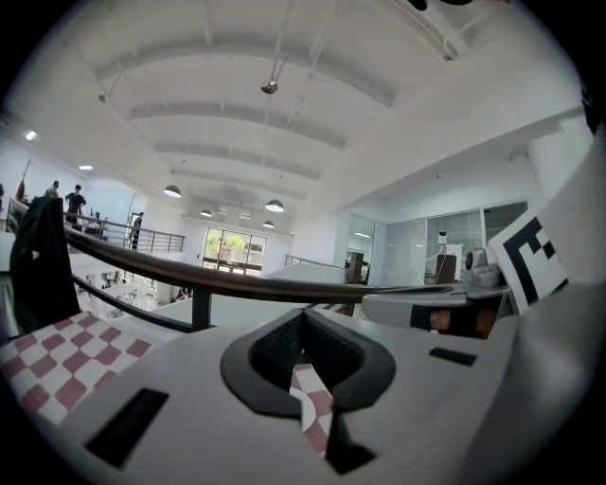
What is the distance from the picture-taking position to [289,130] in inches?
99.60

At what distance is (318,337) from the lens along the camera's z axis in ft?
0.28

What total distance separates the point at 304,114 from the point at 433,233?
142.23 inches

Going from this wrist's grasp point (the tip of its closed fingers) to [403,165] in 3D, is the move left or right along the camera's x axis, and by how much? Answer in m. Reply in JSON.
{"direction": "right", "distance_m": 1.181}

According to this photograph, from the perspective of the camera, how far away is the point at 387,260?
11.707 ft

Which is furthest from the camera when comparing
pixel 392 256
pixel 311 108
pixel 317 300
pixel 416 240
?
pixel 392 256

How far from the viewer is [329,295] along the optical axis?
0.51 meters

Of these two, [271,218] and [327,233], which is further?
[271,218]

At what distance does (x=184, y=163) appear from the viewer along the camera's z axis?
346.8cm

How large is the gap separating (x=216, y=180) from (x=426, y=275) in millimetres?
6492

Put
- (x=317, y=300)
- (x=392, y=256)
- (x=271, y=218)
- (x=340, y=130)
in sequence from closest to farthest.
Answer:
(x=317, y=300) < (x=340, y=130) < (x=392, y=256) < (x=271, y=218)

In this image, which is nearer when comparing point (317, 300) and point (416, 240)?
point (317, 300)

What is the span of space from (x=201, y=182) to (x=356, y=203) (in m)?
5.27

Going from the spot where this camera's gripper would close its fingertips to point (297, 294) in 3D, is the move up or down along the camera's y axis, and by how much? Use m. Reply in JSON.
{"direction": "down", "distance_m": 0.129}

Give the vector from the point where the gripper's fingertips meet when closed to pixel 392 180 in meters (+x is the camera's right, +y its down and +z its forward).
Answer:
(1.111, -0.804, 1.413)

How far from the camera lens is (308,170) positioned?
153.17 inches

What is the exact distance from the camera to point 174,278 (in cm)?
35.8

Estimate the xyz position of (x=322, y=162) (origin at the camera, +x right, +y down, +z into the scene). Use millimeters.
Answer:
(531, -2056, 3447)

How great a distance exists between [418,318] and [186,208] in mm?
7323

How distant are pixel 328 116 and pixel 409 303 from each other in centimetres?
315.4

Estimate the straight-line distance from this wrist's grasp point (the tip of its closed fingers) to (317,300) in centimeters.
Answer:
42.1

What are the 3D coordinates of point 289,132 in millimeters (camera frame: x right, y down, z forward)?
(-272, -2310, 2598)

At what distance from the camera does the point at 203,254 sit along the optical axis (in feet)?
17.60

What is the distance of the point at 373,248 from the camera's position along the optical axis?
354.2cm

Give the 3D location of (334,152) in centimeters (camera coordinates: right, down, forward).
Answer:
(76.5, -208.9, 299.8)

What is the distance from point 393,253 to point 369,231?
875mm

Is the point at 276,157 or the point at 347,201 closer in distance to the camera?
the point at 347,201
